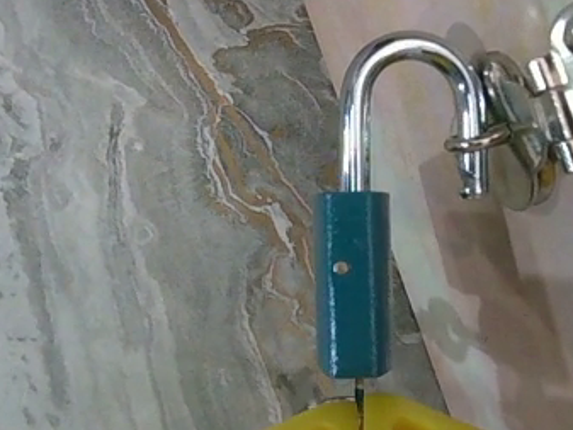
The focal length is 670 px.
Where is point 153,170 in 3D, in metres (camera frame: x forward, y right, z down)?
(0.131, -0.025, -0.009)

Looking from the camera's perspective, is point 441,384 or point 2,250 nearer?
point 2,250

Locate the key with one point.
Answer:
(359, 401)

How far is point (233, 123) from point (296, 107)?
14 mm

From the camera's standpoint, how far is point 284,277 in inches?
5.42

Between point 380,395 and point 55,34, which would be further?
point 55,34

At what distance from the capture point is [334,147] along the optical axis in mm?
144

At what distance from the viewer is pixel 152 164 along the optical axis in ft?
0.431

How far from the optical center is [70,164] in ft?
0.416

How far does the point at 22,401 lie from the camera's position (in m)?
0.121

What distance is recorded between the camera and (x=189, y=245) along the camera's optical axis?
13.2 cm

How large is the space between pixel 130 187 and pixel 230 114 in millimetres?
25

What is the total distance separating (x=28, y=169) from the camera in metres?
0.124

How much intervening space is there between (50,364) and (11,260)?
0.019 m

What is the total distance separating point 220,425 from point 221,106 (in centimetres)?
6.3

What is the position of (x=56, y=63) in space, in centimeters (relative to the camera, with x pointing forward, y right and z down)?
(12.7, -4.3, -2.9)

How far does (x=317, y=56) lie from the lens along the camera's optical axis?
145mm

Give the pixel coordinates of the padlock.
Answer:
(354, 286)

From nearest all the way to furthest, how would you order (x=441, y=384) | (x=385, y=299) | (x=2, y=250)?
(x=385, y=299)
(x=2, y=250)
(x=441, y=384)
